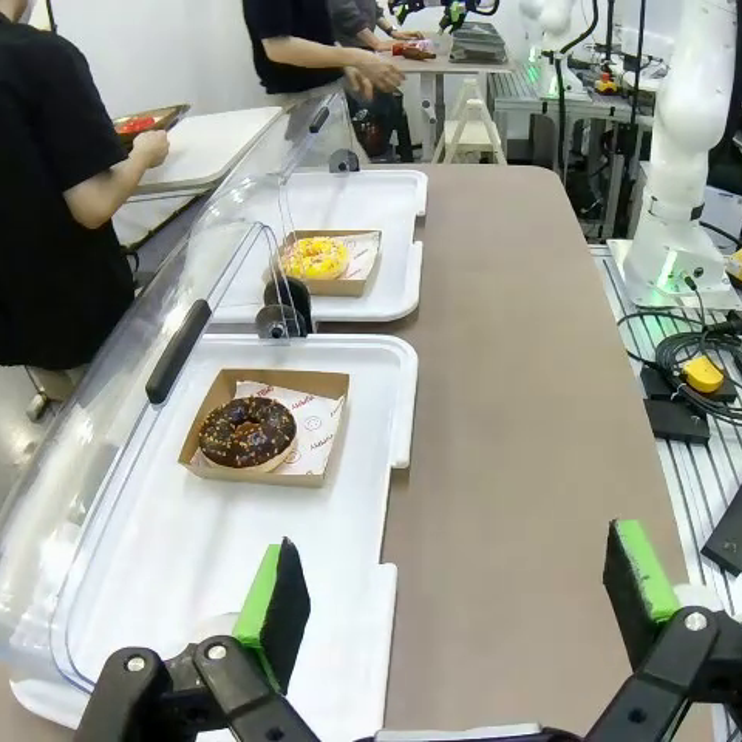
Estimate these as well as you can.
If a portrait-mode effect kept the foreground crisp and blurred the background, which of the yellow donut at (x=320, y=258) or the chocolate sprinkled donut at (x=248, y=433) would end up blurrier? the yellow donut
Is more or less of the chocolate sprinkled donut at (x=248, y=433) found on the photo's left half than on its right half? more
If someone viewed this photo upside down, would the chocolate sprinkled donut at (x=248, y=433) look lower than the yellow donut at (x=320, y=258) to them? no
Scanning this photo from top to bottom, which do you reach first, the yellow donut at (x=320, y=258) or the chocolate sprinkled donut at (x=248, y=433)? the yellow donut
